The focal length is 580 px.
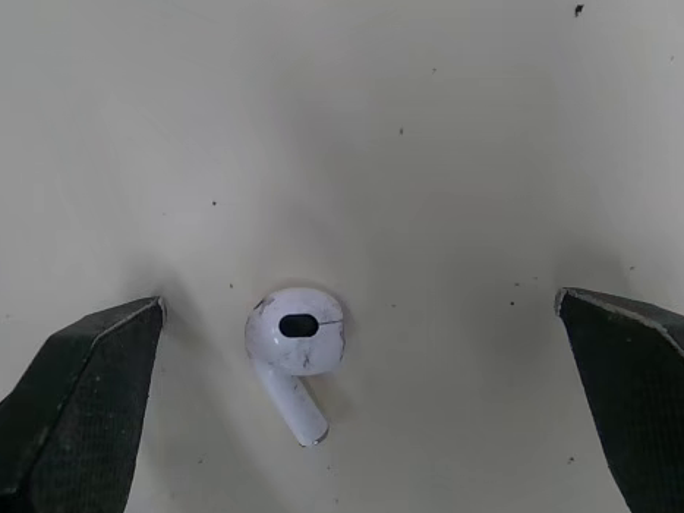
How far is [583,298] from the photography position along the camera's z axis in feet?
0.298

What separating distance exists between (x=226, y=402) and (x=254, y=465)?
0.047ft

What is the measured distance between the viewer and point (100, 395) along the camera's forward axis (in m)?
0.074

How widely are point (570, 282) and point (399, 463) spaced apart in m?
0.047

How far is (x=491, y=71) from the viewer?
0.313 feet

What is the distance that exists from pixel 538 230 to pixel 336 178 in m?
0.037

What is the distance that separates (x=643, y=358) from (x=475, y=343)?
0.108 ft

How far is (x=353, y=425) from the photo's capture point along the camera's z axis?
4.30 inches

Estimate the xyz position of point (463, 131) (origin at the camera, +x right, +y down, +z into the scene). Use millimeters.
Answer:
(20, -21, 97)

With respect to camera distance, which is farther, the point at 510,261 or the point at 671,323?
the point at 510,261

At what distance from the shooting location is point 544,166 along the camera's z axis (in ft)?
0.327

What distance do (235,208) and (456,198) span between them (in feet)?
0.126

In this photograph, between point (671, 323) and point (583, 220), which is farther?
point (583, 220)

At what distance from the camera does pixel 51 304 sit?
10.1cm

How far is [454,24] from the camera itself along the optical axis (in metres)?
0.093

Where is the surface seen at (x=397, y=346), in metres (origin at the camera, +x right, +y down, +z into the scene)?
(0.010, 0.017, 0.106)

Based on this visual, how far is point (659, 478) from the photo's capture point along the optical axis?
0.076 metres

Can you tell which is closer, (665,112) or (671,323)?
(671,323)

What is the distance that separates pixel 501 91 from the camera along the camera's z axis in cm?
9.6

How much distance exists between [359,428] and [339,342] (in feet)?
0.063

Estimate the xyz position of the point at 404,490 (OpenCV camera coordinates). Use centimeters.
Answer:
(1.2, 4.6, 11.4)
